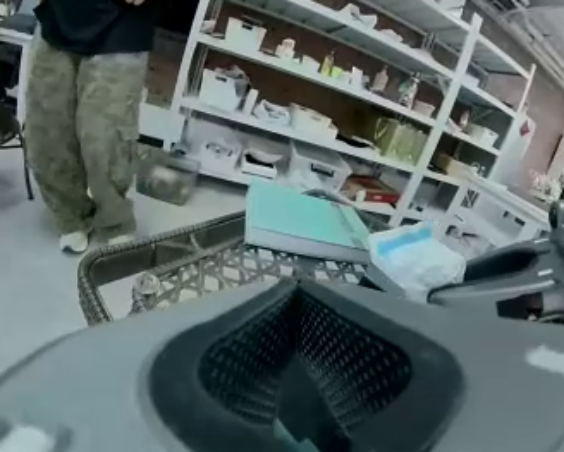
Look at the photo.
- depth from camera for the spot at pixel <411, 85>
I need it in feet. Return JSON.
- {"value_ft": 5.6}
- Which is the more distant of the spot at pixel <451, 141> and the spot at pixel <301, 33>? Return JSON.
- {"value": "spot at pixel <451, 141>"}
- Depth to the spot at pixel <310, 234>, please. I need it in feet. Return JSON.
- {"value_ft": 1.5}
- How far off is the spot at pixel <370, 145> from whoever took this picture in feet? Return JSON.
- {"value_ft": 6.5}
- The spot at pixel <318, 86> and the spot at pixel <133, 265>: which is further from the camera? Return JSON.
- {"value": "spot at pixel <318, 86>"}
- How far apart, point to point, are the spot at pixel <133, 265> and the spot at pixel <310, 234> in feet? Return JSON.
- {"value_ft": 0.9}
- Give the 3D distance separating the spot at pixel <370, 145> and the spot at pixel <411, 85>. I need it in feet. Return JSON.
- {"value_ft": 2.0}
